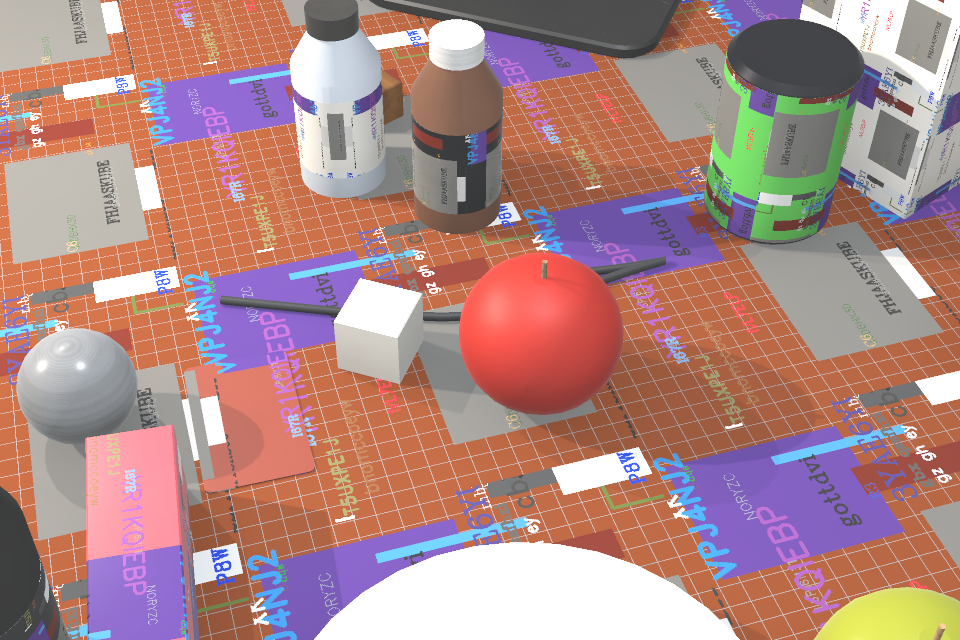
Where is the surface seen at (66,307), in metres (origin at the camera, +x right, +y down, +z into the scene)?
(-0.227, -0.007, 0.737)

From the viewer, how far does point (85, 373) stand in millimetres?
631

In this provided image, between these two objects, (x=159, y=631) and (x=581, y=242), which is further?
(x=581, y=242)

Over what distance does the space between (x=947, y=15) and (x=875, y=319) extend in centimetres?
16.6

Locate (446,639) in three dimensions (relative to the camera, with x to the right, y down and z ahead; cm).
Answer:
(-1.4, 13.8, 57.8)

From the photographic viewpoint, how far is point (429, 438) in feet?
2.203

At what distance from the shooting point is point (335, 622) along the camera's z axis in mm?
565

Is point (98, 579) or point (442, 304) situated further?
point (442, 304)

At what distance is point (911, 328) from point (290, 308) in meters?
0.339

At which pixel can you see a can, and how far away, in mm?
(781,129), 719 mm

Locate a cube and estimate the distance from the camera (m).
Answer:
[379,330], 0.677 m

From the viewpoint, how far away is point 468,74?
0.722m

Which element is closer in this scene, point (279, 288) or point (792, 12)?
point (279, 288)

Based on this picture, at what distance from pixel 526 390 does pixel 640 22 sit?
1.274ft

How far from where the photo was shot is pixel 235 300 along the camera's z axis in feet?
2.414

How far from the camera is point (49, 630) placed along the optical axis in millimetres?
483

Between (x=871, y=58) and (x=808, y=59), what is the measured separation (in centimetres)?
6.1

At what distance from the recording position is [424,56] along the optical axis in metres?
0.919

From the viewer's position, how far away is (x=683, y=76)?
2.965 ft
